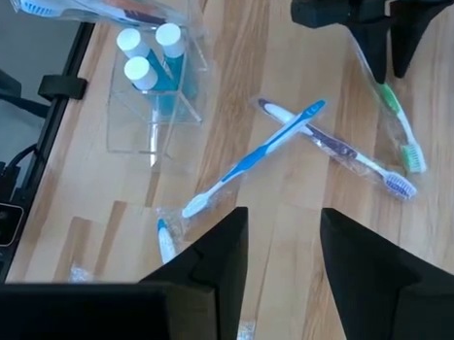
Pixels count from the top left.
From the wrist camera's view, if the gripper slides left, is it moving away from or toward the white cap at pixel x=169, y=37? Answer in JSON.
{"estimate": "toward"}
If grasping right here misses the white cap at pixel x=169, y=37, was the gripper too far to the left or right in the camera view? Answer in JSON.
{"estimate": "right"}
